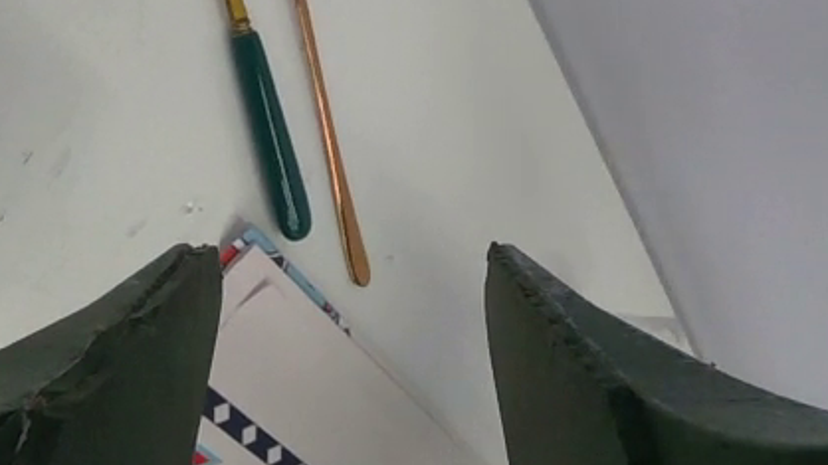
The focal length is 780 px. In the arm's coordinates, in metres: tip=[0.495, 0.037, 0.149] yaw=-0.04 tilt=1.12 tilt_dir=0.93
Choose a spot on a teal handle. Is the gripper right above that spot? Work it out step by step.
Teal handle: pixel (270, 129)
Going straight down, the gripper lands at: (27, 214)
Offset right in the picture ≈ 0.089 m
Offset up in the picture ≈ 0.027 m
Picture right, in the arm's axes = (cos(yaw), sin(yaw)) = (cos(-0.04), sin(-0.04)) = (0.999, -0.040)
Picture up, in the arm's axes = (-sin(yaw), cos(yaw)) = (0.040, 0.999)
Move = offset right × picture right + offset up × picture up = 0.089 × (0.999, -0.040) + 0.027 × (0.040, 0.999) = (0.090, 0.023) m
Target = tip + move = (0.495, 0.037) + (0.090, 0.023) = (0.585, 0.060) m
Distance to move = √(0.090² + 0.023²) = 0.093 m
Lined up (within 0.02 m)? 0.093 ≥ 0.02, so no
